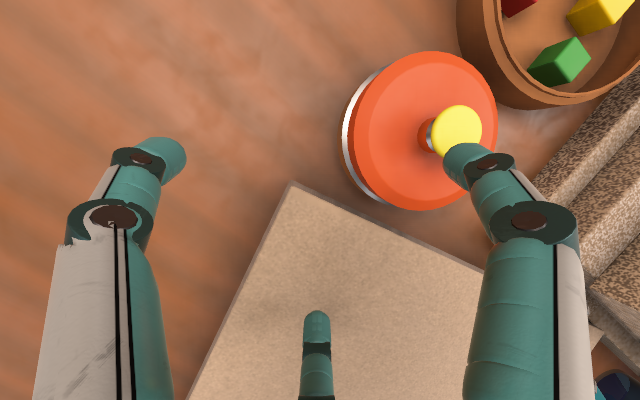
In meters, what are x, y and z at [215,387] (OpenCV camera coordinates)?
(-0.088, 0.157, 0.207)

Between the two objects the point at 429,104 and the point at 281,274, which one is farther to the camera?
the point at 281,274

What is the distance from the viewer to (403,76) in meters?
0.160

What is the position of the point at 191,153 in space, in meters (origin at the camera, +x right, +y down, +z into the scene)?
(-0.107, -0.039, 0.206)

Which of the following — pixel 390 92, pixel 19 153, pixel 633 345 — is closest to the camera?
pixel 390 92

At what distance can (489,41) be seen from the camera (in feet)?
0.627

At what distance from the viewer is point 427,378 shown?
9.34 inches

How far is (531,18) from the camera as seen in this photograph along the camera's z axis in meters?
0.219

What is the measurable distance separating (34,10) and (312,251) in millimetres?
261

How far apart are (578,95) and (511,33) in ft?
0.251

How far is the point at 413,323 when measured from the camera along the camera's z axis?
222mm

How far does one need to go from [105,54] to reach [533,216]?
0.271 m

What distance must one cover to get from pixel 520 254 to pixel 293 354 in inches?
8.07

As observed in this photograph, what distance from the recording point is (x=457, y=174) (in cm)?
10.8

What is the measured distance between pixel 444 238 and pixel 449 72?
0.160m

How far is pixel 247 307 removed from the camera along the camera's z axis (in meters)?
0.197

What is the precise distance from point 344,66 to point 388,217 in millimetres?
141

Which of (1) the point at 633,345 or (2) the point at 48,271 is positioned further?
(1) the point at 633,345

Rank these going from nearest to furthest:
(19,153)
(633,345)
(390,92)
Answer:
(390,92)
(19,153)
(633,345)

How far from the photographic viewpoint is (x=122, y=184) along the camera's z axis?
0.079 meters

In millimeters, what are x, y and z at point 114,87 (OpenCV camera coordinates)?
(-157, -86, 189)

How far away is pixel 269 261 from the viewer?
0.629ft

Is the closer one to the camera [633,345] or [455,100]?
[455,100]
